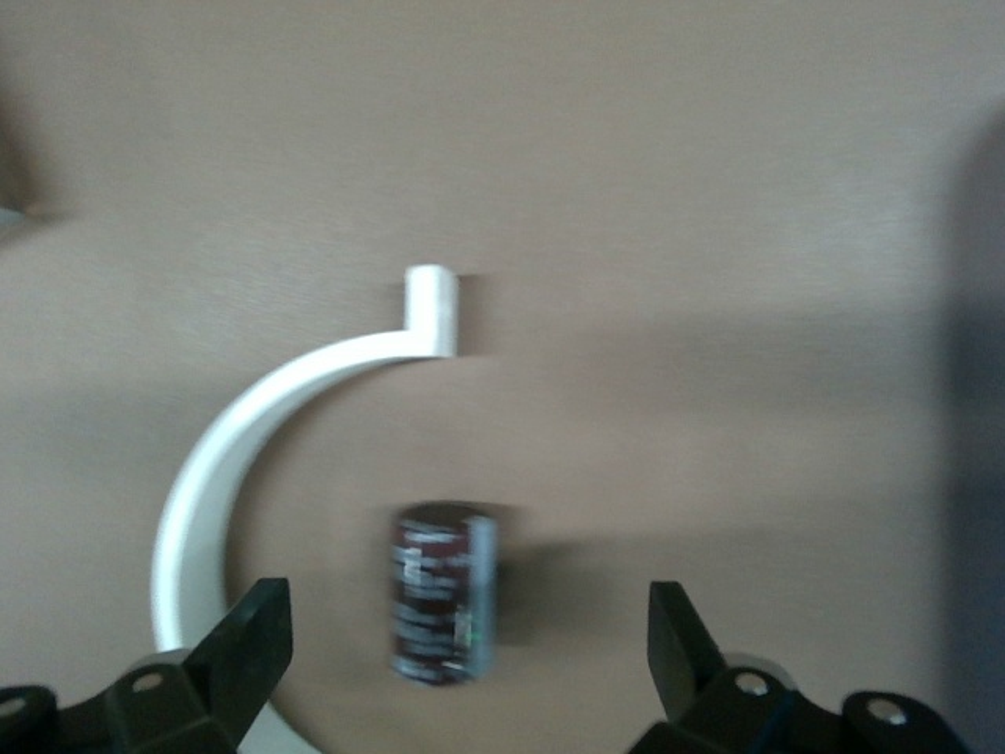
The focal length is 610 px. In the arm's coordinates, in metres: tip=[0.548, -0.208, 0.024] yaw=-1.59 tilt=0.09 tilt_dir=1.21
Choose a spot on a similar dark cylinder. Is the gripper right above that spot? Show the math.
Similar dark cylinder: at (445, 594)
Going straight down, the gripper lands at: (472, 604)
Offset right in the picture ≈ -0.007 m
Offset up in the picture ≈ 0.003 m
Picture right, in the arm's axes = (cos(yaw), sin(yaw)) = (cos(-1.59), sin(-1.59)) = (-0.019, -1.000)
Picture up, in the arm's axes = (-sin(yaw), cos(yaw)) = (1.000, -0.019)
Move = offset right × picture right + offset up × picture up = -0.007 × (-0.019, -1.000) + 0.003 × (1.000, -0.019) = (0.003, 0.007) m
New position = tip + move = (0.548, -0.208) + (0.003, 0.007) = (0.551, -0.201) m
Length of the move = √(0.003² + 0.007²) = 0.008 m
Lined up (within 0.02 m)? 0.008 < 0.02, so yes
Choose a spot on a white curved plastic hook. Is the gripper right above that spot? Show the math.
White curved plastic hook: at (266, 415)
Going straight down, the gripper lands at: (472, 604)
Offset right in the picture ≈ -0.061 m
Offset up in the picture ≈ 0.053 m
Picture right, in the arm's axes = (cos(yaw), sin(yaw)) = (cos(-1.59), sin(-1.59)) = (-0.019, -1.000)
Picture up, in the arm's axes = (-sin(yaw), cos(yaw)) = (1.000, -0.019)
Move = offset right × picture right + offset up × picture up = -0.061 × (-0.019, -1.000) + 0.053 × (1.000, -0.019) = (0.054, 0.060) m
New position = tip + move = (0.548, -0.208) + (0.054, 0.060) = (0.602, -0.148) m
Length of the move = √(0.054² + 0.060²) = 0.081 m
Lined up (within 0.02 m)? 0.081 ≥ 0.02, so no
